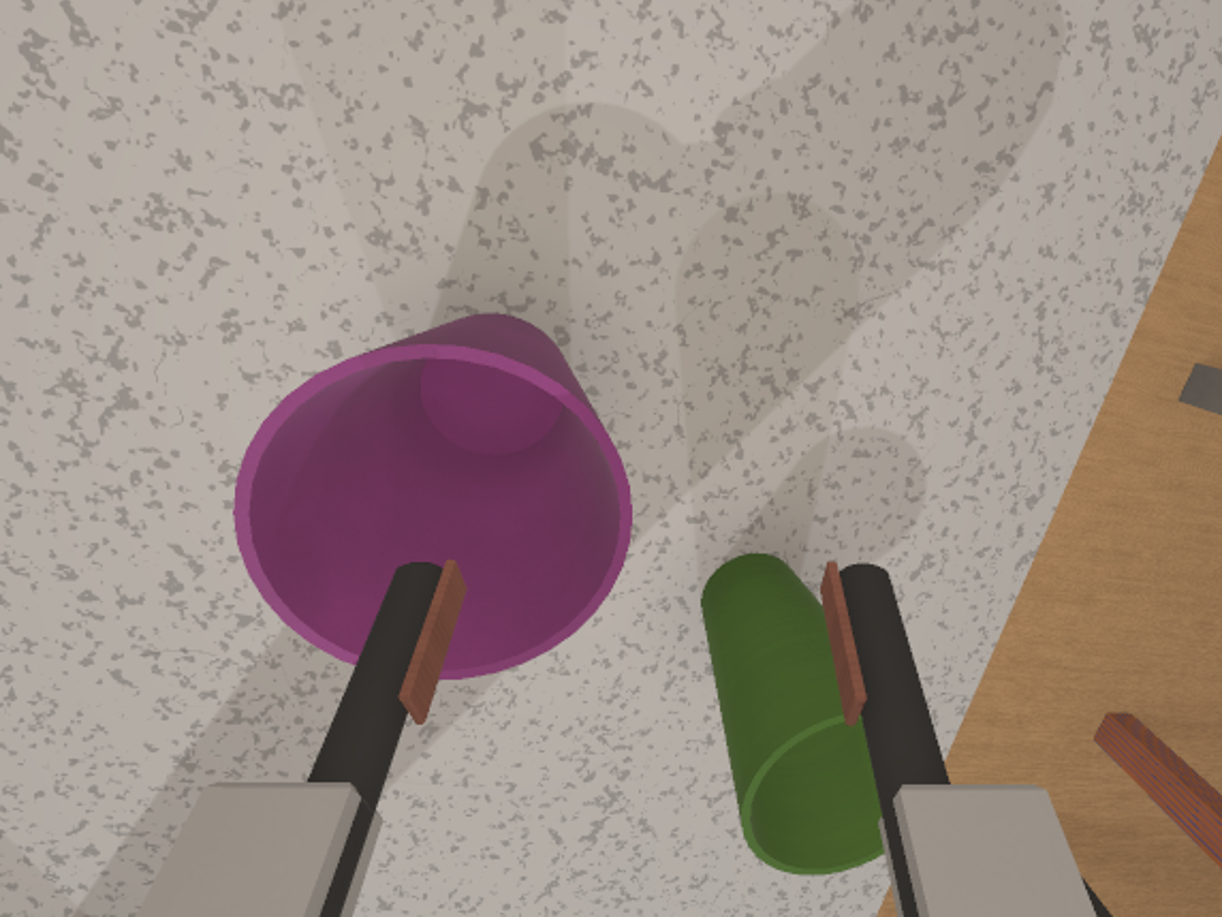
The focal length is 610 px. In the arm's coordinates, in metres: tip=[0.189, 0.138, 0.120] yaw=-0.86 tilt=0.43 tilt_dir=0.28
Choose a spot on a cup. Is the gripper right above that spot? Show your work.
Cup: pixel (439, 492)
Going straight down, the gripper lands at: (628, 510)
Offset right in the picture ≈ -0.060 m
Offset up in the picture ≈ -0.026 m, ignoring height (the point only appears above the landing spot because of the viewpoint)
Picture right, in the arm's axes = (cos(yaw), sin(yaw)) = (cos(-0.86), sin(-0.86)) = (0.652, -0.758)
Picture up, in the arm's axes = (-sin(yaw), cos(yaw)) = (0.758, 0.652)
Move = offset right × picture right + offset up × picture up = -0.060 × (0.652, -0.758) + (-0.026) × (0.758, 0.652) = (-0.059, 0.029) m
New position = tip + move = (0.189, 0.138) + (-0.059, 0.029) = (0.130, 0.167) m
Distance to move = √((-0.059)² + 0.029²) = 0.066 m
Lined up (within 0.02 m)? 0.066 ≥ 0.02, so no
